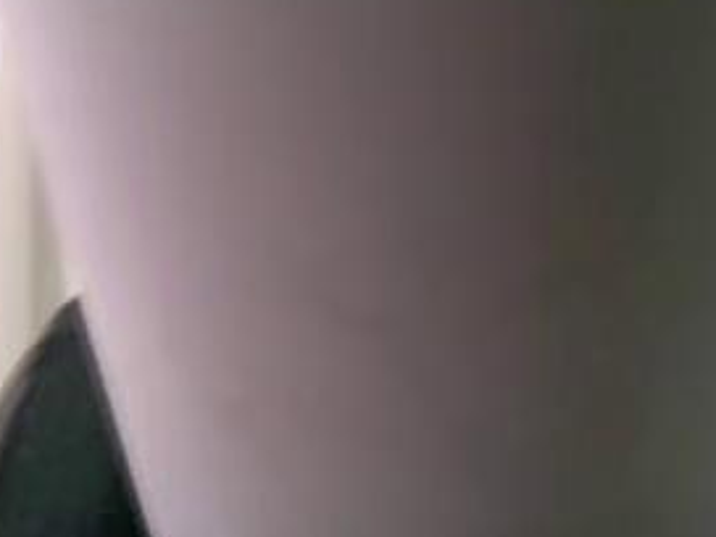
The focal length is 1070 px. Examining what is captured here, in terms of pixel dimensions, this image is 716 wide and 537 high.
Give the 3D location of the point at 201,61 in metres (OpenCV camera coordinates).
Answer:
(-0.007, -0.009, 0.048)

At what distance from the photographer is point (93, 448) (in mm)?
64

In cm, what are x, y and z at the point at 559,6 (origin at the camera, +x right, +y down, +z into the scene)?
(0.8, -1.1, 4.4)

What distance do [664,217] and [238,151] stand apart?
0.02 meters

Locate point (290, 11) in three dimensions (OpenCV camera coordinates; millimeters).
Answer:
(-3, -11, 45)

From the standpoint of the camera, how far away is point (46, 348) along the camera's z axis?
0.07 metres

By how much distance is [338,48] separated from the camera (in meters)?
0.05

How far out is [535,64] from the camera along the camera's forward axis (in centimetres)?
4.5

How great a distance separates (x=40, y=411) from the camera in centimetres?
6.5

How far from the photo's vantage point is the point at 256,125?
0.160 feet

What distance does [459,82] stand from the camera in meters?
0.05

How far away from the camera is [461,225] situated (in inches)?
1.98

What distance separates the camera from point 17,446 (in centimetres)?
6.3

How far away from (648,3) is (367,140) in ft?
0.04
